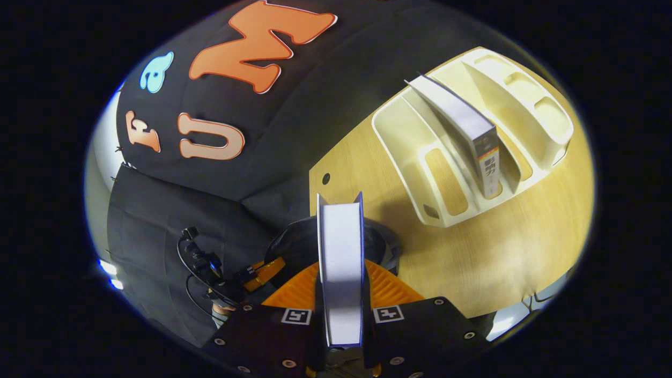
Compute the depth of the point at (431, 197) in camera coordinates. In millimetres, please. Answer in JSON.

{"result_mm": 308}

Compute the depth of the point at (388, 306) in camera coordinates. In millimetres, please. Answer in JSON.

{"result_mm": 63}

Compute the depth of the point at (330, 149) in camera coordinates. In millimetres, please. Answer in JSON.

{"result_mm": 784}

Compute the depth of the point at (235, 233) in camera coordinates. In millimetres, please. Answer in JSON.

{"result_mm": 878}

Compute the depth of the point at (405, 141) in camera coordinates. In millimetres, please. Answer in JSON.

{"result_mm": 347}

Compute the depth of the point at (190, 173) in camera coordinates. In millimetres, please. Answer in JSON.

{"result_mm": 655}

